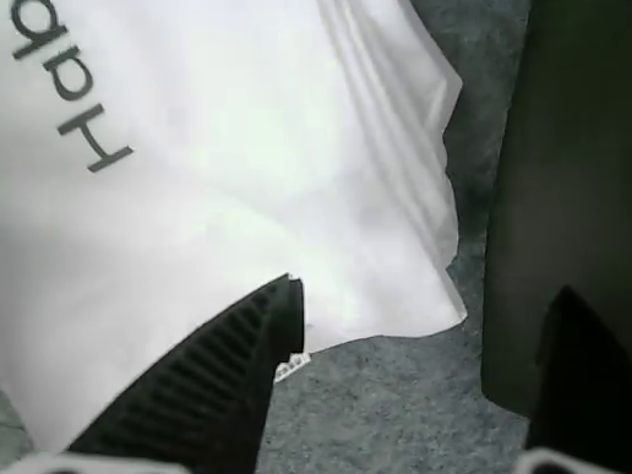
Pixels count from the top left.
Operator: how far away is point (x=418, y=223) from the camera in this shot
A: 0.326 metres
B: 0.167 metres
C: 1.237 metres
D: 0.635 metres
Robot: B
Operator: What depth would a depth sensor at the camera report for point (x=108, y=325)?
A: 0.205 metres
B: 0.064 metres
C: 0.115 metres
D: 0.036 metres
Robot: A
Operator: Camera distance of point (x=368, y=45)?
A: 0.104 metres
B: 0.152 metres
Robot: B
Operator: Find the distance between point (x=408, y=33) and the camera.
A: 0.562 metres
B: 0.154 metres
C: 0.294 metres
Robot: B
